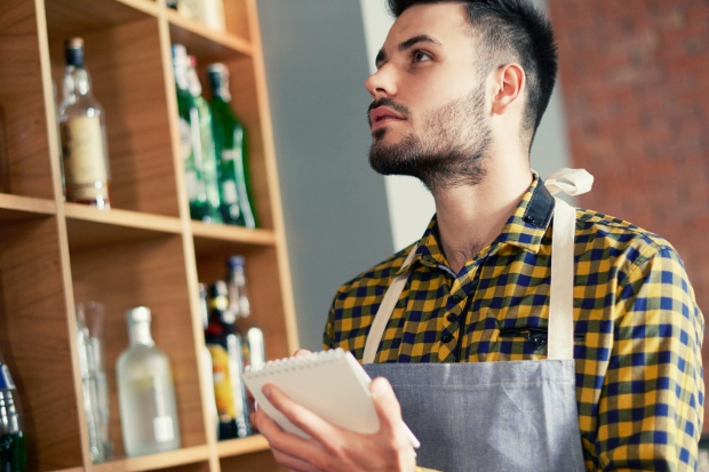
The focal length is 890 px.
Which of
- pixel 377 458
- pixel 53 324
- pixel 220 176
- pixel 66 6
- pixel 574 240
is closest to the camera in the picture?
pixel 377 458

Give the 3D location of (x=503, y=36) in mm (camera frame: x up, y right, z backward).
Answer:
(326, 243, -1463)

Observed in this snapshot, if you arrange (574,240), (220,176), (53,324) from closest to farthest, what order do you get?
(574,240) → (53,324) → (220,176)

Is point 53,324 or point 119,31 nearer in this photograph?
point 53,324

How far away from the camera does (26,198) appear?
4.70 ft

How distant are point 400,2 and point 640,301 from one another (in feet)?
2.38

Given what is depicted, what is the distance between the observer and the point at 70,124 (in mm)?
1704

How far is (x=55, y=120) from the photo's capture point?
1528 mm

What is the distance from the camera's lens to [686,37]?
358cm

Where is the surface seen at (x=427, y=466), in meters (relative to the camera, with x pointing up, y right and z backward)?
(-0.30, 0.09, -1.15)

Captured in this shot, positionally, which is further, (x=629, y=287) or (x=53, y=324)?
(x=53, y=324)

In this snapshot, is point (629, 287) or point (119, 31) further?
point (119, 31)

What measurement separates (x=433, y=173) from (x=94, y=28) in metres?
0.93

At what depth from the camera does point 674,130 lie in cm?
357

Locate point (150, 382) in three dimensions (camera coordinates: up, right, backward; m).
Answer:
(-0.29, -0.41, -1.80)

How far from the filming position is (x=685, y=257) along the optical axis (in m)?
3.49

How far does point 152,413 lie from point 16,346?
360 mm

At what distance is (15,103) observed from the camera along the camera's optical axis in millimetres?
1535

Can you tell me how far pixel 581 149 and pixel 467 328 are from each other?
258cm

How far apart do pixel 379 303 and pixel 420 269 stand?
0.09 metres

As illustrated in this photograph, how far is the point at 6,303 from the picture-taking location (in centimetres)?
152

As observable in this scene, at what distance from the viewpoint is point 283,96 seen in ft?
7.08

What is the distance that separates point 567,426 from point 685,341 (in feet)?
0.57
